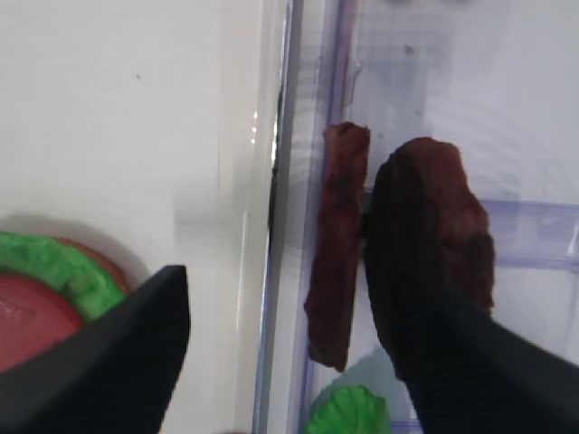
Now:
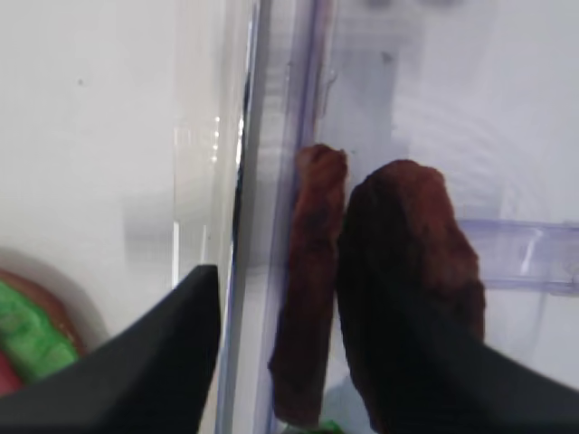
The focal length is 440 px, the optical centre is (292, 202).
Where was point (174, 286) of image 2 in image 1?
[217, 258]
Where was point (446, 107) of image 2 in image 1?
[465, 93]
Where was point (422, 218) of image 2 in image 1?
[437, 182]
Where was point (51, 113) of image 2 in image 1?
[114, 105]
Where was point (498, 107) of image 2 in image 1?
[515, 92]
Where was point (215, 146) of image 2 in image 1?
[254, 129]
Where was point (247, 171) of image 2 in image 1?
[282, 153]
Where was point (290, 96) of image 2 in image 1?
[321, 86]
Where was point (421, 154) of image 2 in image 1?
[442, 137]
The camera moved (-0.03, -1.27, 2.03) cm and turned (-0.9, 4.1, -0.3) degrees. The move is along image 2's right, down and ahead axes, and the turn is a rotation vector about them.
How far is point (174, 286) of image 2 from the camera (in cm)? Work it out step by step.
Match in image 1: (217, 258)
Lens distortion: small
Without the rotation = (217, 258) rotated by (0.9, -4.1, 0.3) degrees = (184, 251)
Shift in y = 251 - 286 = -35 px
Pixels from centre = 251 - 202 = 49 px
Depth = (focal length * move down - pixels from centre * move ahead) / shift = (440 * (-1.27) - 49 * 2.03) / (-35) = (-558.8 - 99.47) / (-35) = -658.27 / (-35) = 18.8 cm
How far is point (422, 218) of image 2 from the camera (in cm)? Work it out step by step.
Match in image 1: (437, 182)
Lens distortion: small
Without the rotation = (437, 182) rotated by (0.9, -4.1, 0.3) degrees = (403, 176)
Shift in y = 176 - 218 = -42 px
Pixels from centre = 176 - 202 = -26 px
Depth = (focal length * move down - pixels from centre * move ahead) / shift = (440 * (-1.27) - (-26) * 2.03) / (-42) = (-558.8 - (-52.78)) / (-42) = -506.02 / (-42) = 12.0 cm
